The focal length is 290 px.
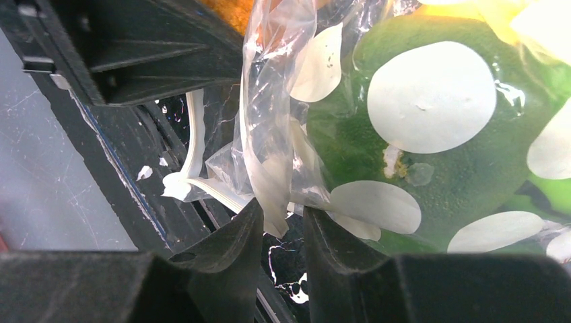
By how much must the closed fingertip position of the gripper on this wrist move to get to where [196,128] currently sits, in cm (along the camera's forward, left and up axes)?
(3.1, 5.3, 4.1)

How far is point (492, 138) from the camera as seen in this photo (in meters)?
0.091

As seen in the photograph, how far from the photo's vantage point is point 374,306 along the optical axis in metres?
0.043

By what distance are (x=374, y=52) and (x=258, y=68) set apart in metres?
0.043

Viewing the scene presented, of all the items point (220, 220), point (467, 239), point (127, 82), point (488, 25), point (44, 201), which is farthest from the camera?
point (44, 201)

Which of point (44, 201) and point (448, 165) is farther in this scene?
point (44, 201)

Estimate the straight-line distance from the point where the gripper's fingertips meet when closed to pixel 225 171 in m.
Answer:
0.040

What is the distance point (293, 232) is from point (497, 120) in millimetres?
184

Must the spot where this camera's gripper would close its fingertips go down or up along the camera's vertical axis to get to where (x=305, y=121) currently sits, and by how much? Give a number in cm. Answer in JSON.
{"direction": "up", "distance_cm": 3.6}

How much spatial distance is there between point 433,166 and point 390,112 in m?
0.025

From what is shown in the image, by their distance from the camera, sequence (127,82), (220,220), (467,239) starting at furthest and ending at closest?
(220,220) > (127,82) > (467,239)

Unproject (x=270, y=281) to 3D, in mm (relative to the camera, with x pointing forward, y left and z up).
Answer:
(274, 15, -110)

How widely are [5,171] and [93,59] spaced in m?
0.511

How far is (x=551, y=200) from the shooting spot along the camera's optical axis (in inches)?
3.73

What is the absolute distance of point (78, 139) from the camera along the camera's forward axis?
1.154ft

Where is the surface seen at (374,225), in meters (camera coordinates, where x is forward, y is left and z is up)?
(0.121, -0.037, -0.025)

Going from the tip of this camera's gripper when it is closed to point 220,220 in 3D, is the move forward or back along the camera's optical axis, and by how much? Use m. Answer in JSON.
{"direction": "forward", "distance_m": 0.139}

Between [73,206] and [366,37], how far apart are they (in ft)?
1.463

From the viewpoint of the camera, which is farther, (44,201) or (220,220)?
(44,201)

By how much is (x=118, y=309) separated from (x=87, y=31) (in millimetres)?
118

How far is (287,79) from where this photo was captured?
11.0cm

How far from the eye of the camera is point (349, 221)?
0.125m

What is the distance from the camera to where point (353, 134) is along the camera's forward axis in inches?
4.18

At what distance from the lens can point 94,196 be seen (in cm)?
36.6

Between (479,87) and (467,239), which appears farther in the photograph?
(467,239)

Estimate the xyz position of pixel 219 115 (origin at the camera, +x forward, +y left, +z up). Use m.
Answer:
(0.253, 0.058, 0.043)

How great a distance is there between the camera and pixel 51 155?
15.29 inches
